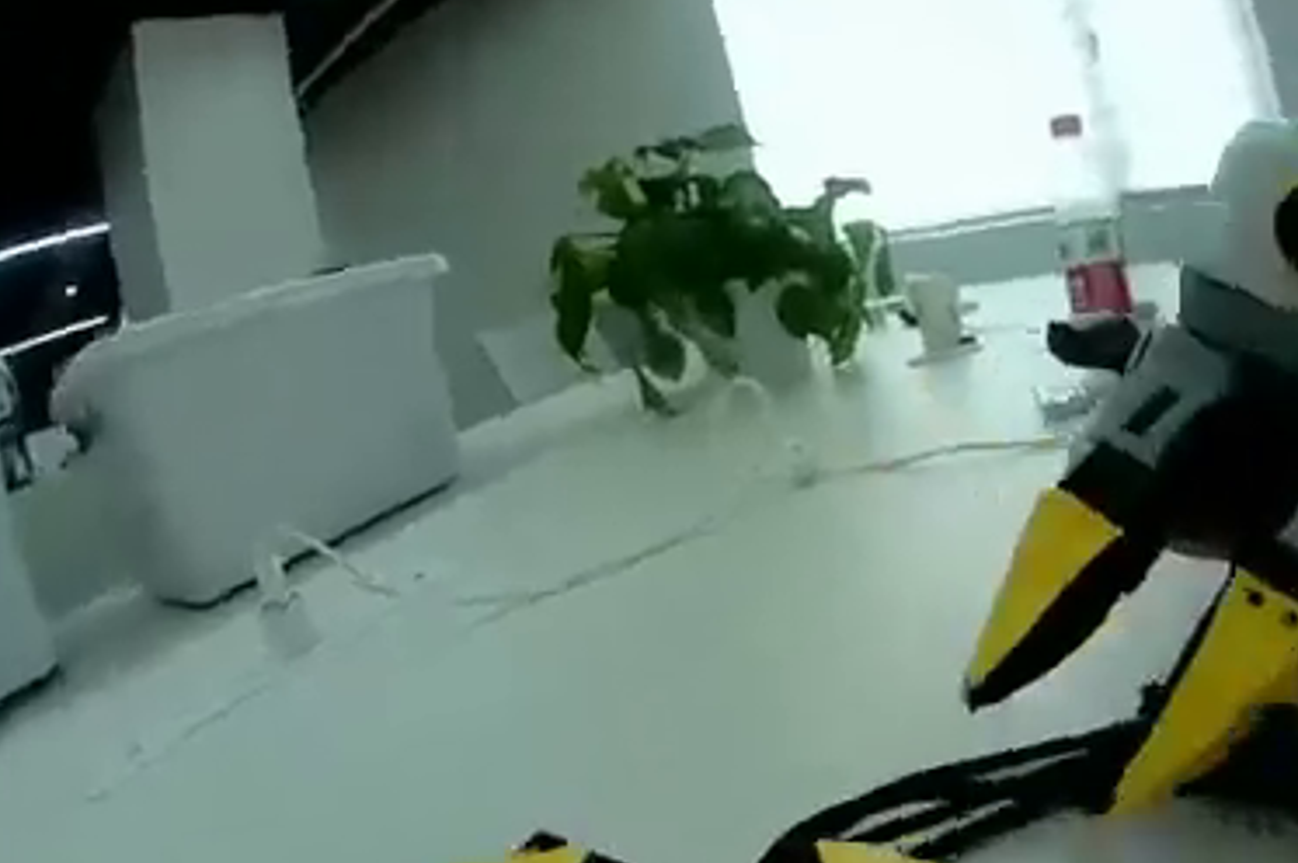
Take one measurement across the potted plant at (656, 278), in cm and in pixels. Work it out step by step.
True span ≈ 35.7 cm
Edge pixels: (550, 308), (835, 228)
Span in the image = √((835 − 550)² + (308 − 228)²) = 296 px
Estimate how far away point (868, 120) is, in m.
2.238
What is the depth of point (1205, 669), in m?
0.110
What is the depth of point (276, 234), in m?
2.481
